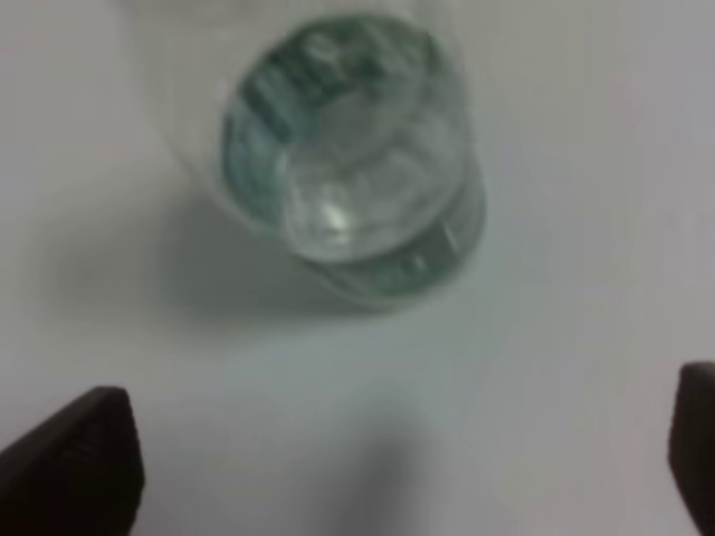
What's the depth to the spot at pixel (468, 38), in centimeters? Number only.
21.0

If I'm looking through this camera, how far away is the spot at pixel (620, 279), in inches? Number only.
7.2

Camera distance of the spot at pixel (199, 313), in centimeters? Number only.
21.0

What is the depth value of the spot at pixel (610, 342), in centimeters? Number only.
17.9

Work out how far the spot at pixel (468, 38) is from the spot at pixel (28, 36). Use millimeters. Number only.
162

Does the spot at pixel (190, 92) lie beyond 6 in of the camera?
yes

